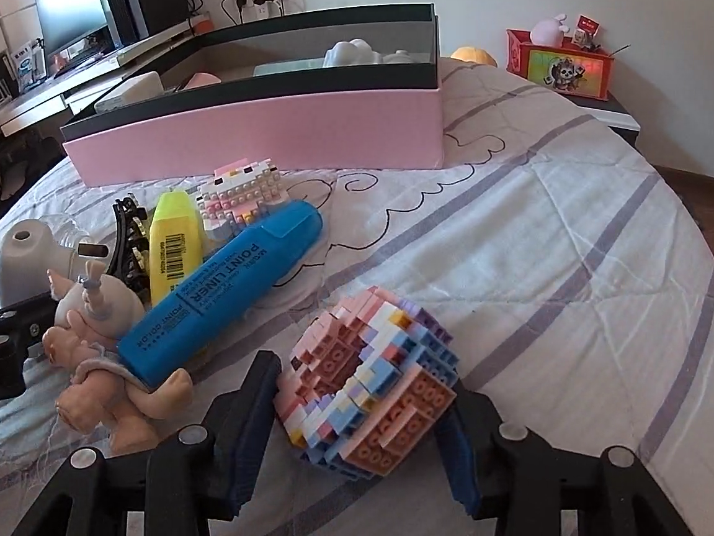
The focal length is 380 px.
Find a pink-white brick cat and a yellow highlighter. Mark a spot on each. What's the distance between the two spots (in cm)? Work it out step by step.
Pink-white brick cat: at (242, 199), depth ≈ 16.7 cm
Yellow highlighter: at (175, 246), depth ≈ 16.1 cm
Offset in the image plane ≈ 3.7 cm
Depth offset = 16.7 - 16.1 = 0.6 cm
Distance = √(offset in the image plane² + depth offset²) = √(3.7² + 0.6²) = 3.7 cm
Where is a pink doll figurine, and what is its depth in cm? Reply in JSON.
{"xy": [100, 358], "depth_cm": 10.2}
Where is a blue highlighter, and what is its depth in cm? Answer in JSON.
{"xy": [224, 289], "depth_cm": 13.1}
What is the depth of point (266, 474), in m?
0.10
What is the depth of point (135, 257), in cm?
16.6
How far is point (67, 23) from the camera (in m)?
1.03
